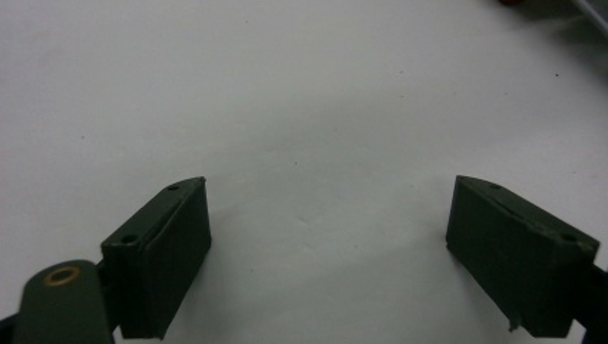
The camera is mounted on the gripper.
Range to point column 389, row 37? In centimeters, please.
18cm.
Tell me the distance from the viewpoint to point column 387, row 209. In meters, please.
0.14m.
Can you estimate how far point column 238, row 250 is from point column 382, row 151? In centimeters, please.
8cm.
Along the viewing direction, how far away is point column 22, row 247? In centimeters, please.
12cm.
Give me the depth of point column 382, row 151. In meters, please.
0.15m.
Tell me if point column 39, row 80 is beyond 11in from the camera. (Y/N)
N.
